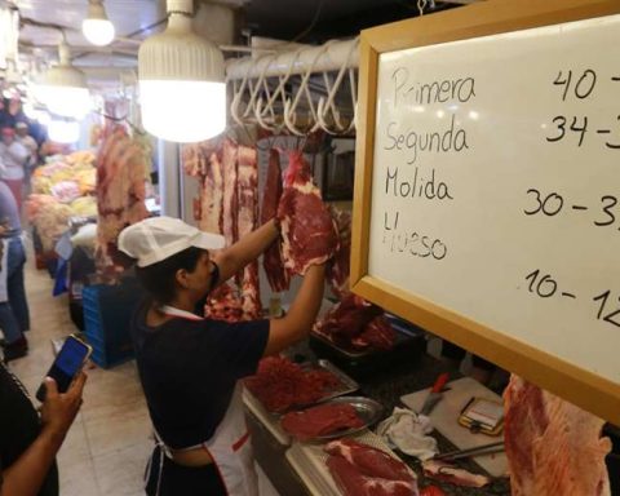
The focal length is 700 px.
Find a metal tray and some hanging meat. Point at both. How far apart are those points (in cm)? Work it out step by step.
Metal tray: at (328, 395), depth ≈ 204.8 cm
Hanging meat: at (248, 227), depth ≈ 222.7 cm
Offset in the image plane ≈ 55.9 cm
Depth offset = 222.7 − 204.8 = 17.9 cm
Straight-line distance = √(offset in the image plane² + depth offset²) = √(55.9² + 17.9²) = 58.7 cm
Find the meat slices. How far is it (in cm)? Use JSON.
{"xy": [269, 213], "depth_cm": 200.6}
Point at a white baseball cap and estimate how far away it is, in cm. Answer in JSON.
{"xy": [164, 239], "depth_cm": 178.9}
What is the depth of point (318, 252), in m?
1.672
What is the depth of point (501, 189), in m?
1.110
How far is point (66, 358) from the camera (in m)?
1.784
